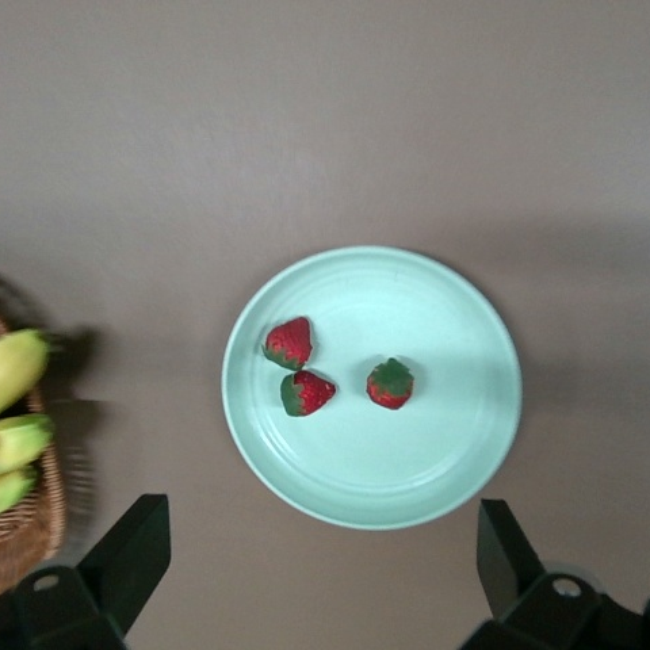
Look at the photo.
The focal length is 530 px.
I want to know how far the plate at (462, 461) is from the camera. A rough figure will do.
About 36 centimetres

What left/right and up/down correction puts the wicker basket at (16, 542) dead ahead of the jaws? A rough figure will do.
Left 27 centimetres, down 13 centimetres

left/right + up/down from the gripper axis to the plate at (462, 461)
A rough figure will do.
Right 8 centimetres, down 5 centimetres

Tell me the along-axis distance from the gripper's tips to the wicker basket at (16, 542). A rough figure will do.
About 25 centimetres

